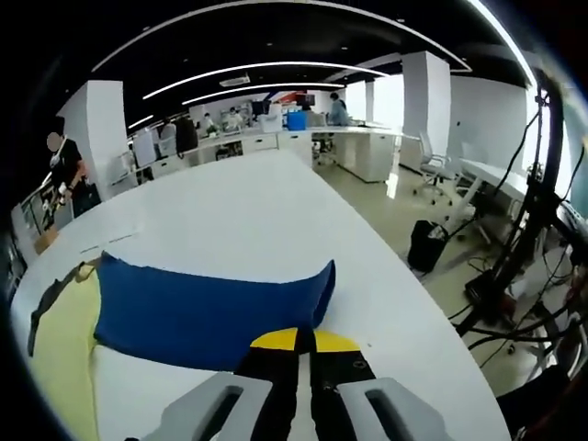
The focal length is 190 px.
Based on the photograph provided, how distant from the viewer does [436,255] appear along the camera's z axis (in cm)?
112.6

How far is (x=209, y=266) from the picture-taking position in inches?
8.32

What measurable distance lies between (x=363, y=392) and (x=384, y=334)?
107 mm

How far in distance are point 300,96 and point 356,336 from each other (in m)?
5.208

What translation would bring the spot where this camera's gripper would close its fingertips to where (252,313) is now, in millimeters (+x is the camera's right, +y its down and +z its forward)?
(-55, 10, 30)

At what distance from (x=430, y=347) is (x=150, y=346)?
0.257 metres

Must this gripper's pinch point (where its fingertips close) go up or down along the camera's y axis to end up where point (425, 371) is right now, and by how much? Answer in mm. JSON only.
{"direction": "down", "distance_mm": 52}

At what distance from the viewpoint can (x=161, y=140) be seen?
1.682m

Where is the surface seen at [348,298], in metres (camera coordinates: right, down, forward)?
(0.044, 0.056, 0.173)

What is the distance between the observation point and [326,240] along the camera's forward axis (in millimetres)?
238

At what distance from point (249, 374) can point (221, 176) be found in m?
0.482

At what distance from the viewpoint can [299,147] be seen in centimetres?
206.9

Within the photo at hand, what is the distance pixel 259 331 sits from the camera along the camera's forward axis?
143mm

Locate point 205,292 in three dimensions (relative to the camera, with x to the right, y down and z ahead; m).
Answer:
(-0.099, 0.056, 0.179)

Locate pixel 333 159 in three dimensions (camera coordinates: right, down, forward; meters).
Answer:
(0.582, -1.476, 3.398)

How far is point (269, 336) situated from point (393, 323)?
0.371 ft

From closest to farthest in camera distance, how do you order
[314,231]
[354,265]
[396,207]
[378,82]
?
[354,265] → [314,231] → [396,207] → [378,82]

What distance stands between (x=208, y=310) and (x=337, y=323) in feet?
0.394

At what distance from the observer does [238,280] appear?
19.1cm

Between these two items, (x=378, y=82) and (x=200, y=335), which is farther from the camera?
(x=378, y=82)

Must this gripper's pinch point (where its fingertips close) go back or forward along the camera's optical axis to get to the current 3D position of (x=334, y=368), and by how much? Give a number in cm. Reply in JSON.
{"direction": "back", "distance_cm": 6.1}

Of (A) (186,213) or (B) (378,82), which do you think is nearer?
(A) (186,213)

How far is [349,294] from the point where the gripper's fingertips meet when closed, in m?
0.059

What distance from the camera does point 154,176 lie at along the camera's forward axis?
1.805 m

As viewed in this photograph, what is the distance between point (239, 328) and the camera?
147 mm

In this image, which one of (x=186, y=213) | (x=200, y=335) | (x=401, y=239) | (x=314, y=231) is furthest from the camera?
(x=401, y=239)

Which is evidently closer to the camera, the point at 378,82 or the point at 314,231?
the point at 314,231
